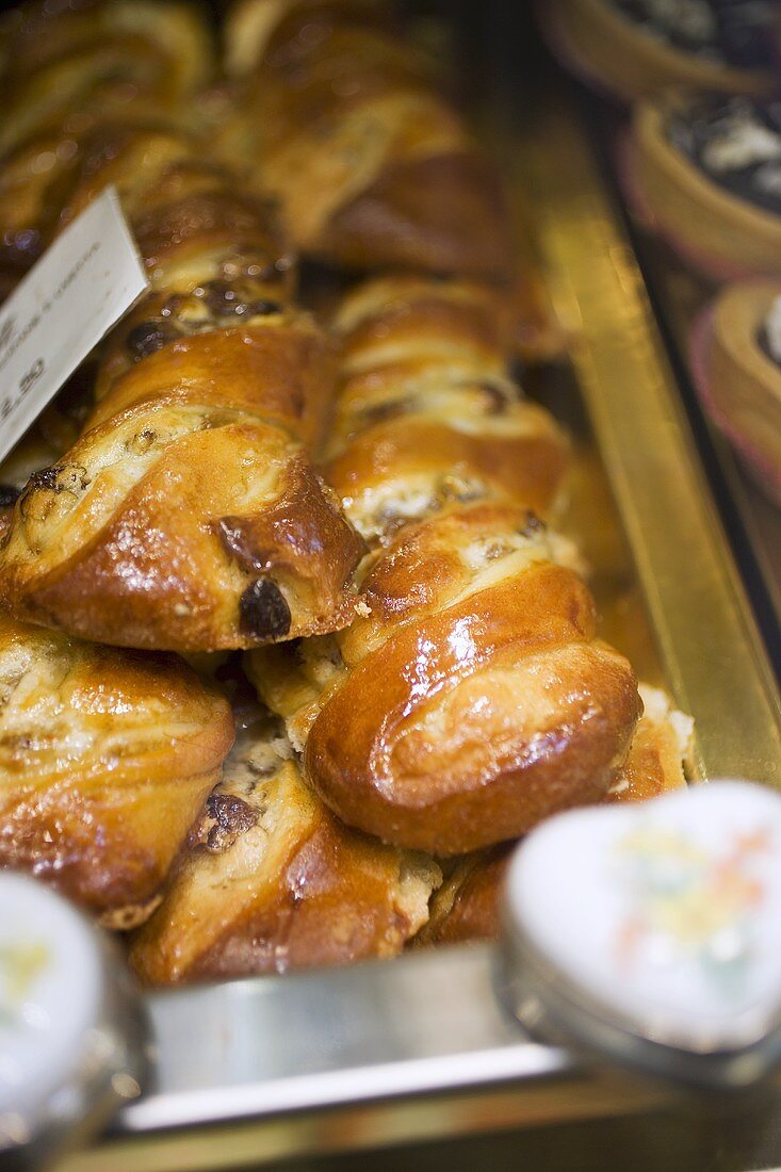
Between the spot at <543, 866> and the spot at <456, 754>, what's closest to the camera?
Looks like the spot at <543, 866>.
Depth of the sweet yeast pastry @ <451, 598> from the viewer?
Approximately 35.4 cm.
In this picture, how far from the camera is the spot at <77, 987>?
About 26.5 cm.
